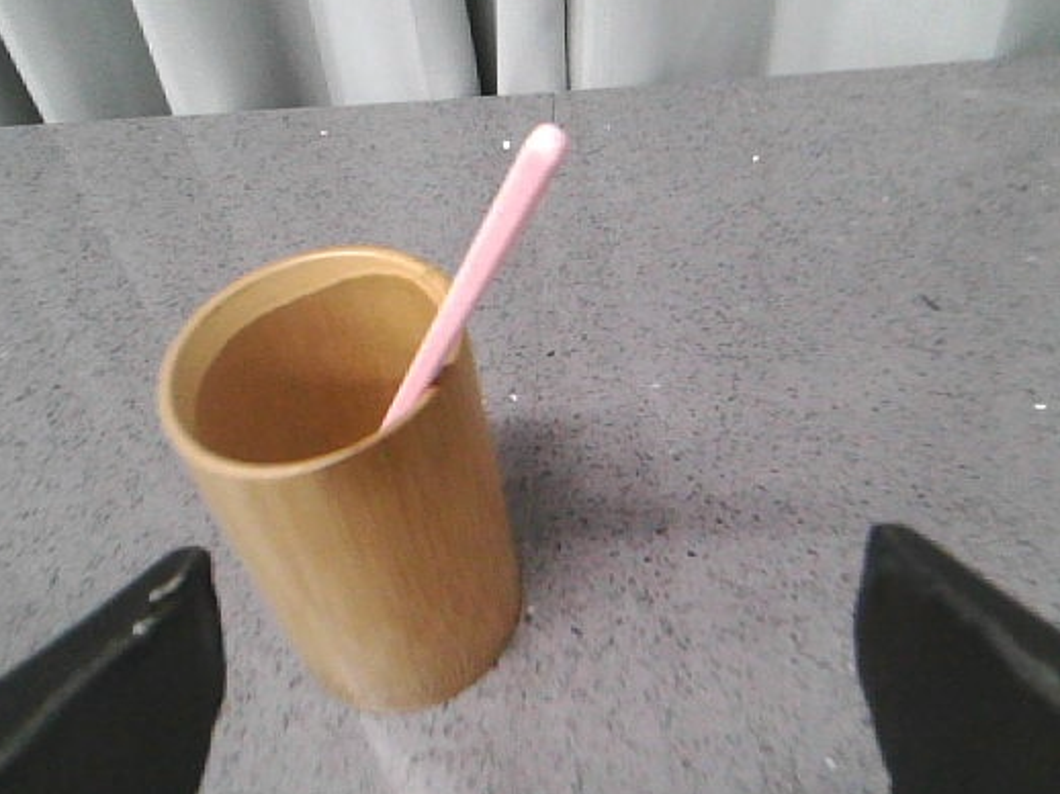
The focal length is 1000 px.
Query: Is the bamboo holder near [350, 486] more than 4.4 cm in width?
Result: Yes
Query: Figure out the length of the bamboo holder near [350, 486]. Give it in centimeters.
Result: 14.6 cm
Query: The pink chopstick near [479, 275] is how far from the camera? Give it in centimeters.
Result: 20.8 cm
